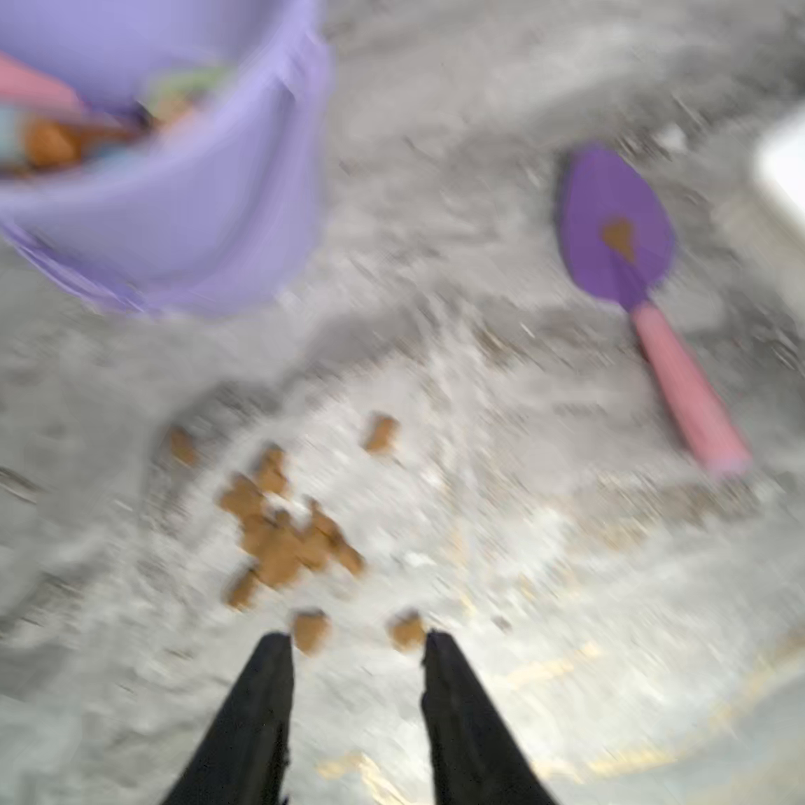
What planar move lines the claw up with the smooth pink-handled trowel located at (617,237), no forward motion, in inches? Round it.
right by 7 inches; up by 1 inch
How far is the pink handle located at (719,450) beyond where the jaws currently end, along the gripper axis, in inches? Round it.
6 inches
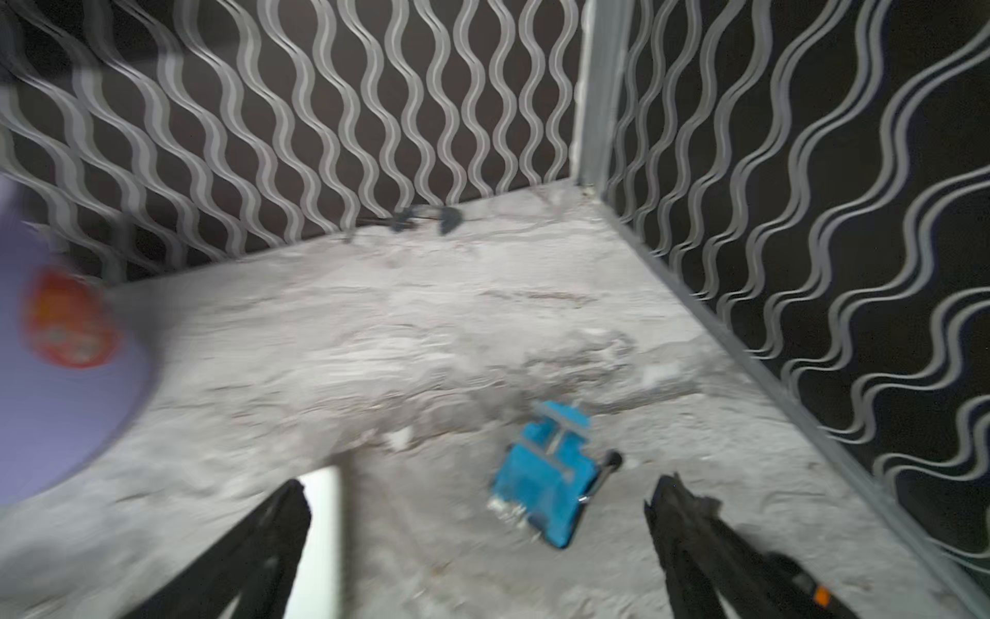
How far is the red-orange sticker located at (70,329) beyond where the jaws currently end, along the gripper axis, in inches? Round it.
7 inches
